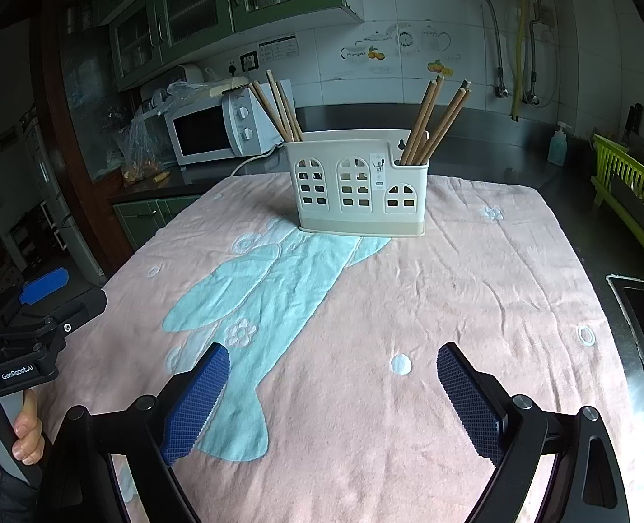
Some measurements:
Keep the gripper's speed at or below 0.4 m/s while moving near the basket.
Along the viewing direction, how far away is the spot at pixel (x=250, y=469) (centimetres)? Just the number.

17.4

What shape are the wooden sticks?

They are long, thin and straight.

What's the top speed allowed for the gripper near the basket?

0.4 m/s

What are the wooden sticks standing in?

A pale slotted plastic basket.

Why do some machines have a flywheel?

A flywheel stores rotational energy and helps keep the machine's speed steady.

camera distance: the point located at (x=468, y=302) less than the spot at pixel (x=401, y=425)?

no

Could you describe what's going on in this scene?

A gripper with two blue-padded jaws reaches over a table covered with a pink cloth that has a turquoise design, in what looks like a kitchen. A pale slotted basket at the far side of the table holds wooden sticks that look like chopsticks. Behind it are a microwave, green cabinets and a white tiled wall, and part of a second gripper held by a hand shows at the left.

